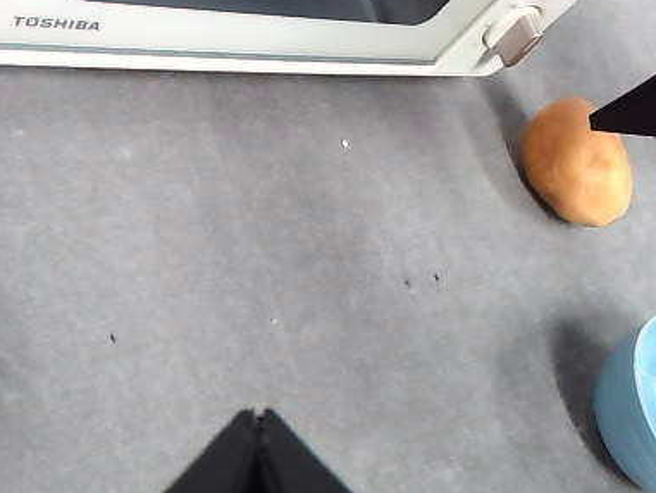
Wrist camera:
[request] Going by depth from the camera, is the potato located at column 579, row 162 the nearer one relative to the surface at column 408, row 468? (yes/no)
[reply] No
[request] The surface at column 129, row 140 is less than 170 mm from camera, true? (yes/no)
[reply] No
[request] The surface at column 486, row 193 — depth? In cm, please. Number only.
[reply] 55.2
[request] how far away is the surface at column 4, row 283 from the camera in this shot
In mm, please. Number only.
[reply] 344
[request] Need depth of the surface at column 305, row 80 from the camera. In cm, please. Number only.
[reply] 50.7
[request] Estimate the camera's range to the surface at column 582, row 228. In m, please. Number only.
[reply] 0.593
